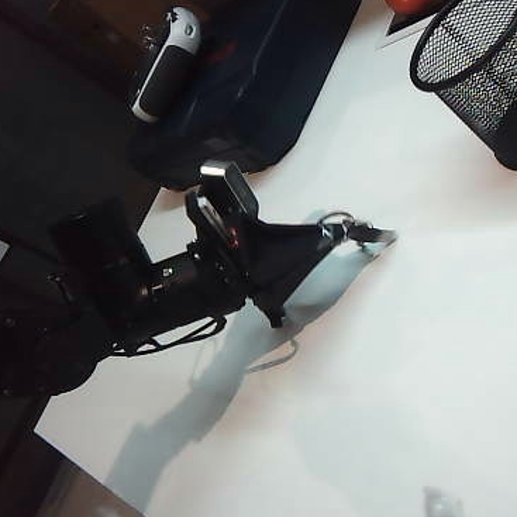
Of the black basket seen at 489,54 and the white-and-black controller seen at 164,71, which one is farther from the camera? I'd go with the white-and-black controller.
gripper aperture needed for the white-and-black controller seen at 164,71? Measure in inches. roughly 2.3in
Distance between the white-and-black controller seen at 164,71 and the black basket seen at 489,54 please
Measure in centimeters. 59.8cm or so.
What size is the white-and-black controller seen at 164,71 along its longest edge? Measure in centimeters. It measures roughly 16.2cm.
